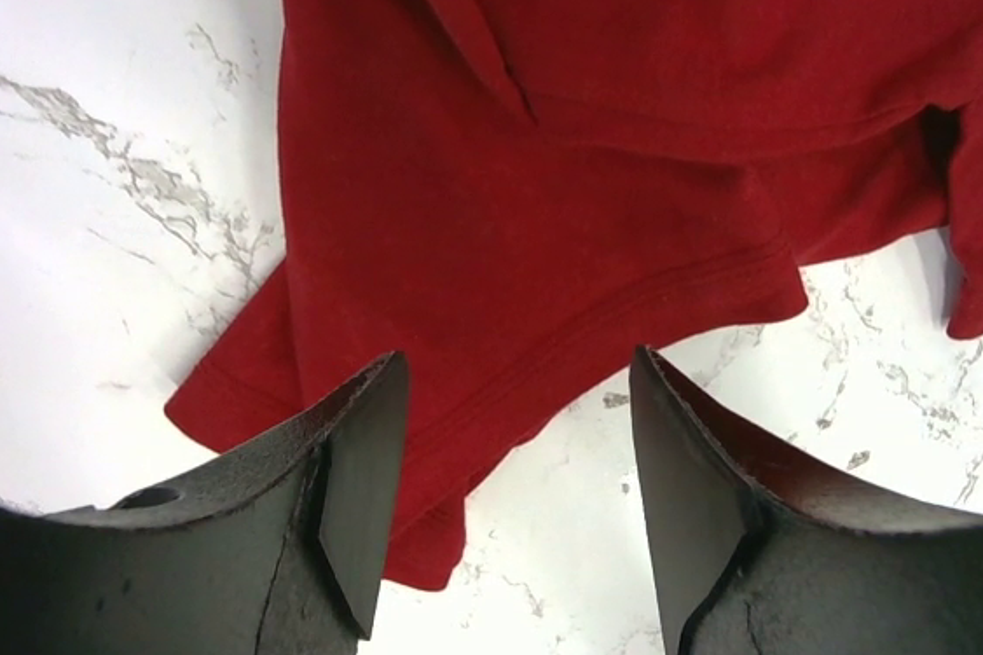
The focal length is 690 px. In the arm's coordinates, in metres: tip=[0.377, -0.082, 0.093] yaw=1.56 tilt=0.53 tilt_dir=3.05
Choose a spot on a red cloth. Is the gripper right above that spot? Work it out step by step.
Red cloth: pixel (592, 95)
Spot straight below the gripper: (508, 273)
Error right in the image ≈ 0.019 m
Error up in the image ≈ 0.054 m
Image right, in the arm's axes = (cos(yaw), sin(yaw)) = (cos(1.56), sin(1.56)) = (0.011, 1.000)
Image up, in the arm's axes = (-sin(yaw), cos(yaw)) = (-1.000, 0.011)
Move = error right × image right + error up × image up = 0.019 × (0.011, 1.000) + 0.054 × (-1.000, 0.011) = (-0.054, 0.020) m
Goal = tip + move = (0.377, -0.082) + (-0.054, 0.020) = (0.323, -0.062) m
Length of the move = √((-0.054)² + 0.020²) = 0.058 m
Lined up (within 0.02 m)? 0.058 ≥ 0.02, so no
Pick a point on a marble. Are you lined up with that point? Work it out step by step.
Marble: pixel (119, 11)
Spot straight below the gripper: (508, 273)
Error right in the image ≈ -0.107 m
Error up in the image ≈ 0.075 m
Image right, in the arm's axes = (cos(yaw), sin(yaw)) = (cos(1.56), sin(1.56)) = (0.011, 1.000)
Image up, in the arm's axes = (-sin(yaw), cos(yaw)) = (-1.000, 0.011)
Move = error right × image right + error up × image up = -0.107 × (0.011, 1.000) + 0.075 × (-1.000, 0.011) = (-0.076, -0.106) m
Goal = tip + move = (0.377, -0.082) + (-0.076, -0.106) = (0.301, -0.188) m
Length of the move = √((-0.076)² + (-0.106)²) = 0.130 m
Lined up (within 0.02 m)? 0.130 ≥ 0.02, so no
